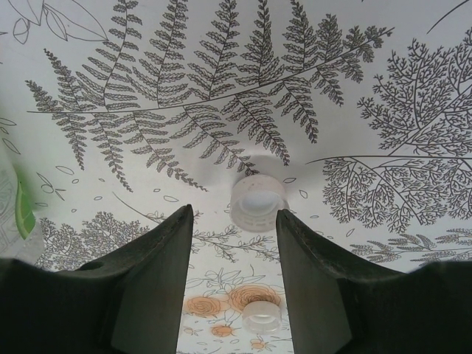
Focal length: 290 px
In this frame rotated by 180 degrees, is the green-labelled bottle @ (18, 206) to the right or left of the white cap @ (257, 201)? right
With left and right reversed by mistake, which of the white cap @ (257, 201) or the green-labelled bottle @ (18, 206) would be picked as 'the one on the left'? the white cap
